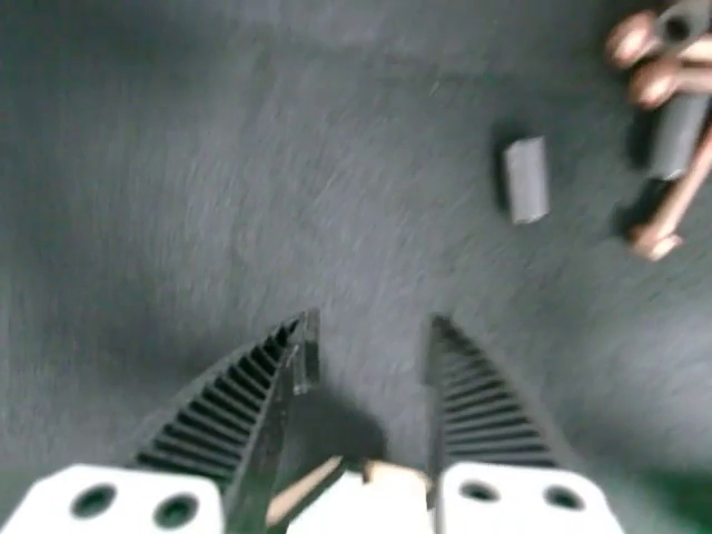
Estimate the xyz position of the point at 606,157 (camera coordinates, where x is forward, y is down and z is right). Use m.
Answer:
(0.231, -0.047, 0.119)

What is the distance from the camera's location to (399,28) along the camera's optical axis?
0.714ft

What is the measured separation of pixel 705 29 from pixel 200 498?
24.6 centimetres

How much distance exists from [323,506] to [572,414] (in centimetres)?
14.4

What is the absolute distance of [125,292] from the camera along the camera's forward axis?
9.83 inches

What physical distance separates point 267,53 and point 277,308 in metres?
0.118

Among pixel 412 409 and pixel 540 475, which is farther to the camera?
pixel 412 409

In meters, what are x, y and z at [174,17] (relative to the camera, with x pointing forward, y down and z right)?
(0.217, -0.103, -0.073)

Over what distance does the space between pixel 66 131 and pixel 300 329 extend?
174 millimetres

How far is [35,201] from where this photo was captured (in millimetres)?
238

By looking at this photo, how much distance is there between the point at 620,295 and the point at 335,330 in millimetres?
141

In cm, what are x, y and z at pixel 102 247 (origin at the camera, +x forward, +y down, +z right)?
(24.4, -0.6, -11.7)

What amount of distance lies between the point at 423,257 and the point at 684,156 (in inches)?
4.85

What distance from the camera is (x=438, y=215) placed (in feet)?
0.783

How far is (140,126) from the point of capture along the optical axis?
0.750 feet

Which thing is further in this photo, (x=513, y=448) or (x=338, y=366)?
(x=338, y=366)

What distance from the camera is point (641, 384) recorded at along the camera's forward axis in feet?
0.857

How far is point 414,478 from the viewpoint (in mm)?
279

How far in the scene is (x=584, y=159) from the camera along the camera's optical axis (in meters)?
0.231

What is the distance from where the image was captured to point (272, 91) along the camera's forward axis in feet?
0.737
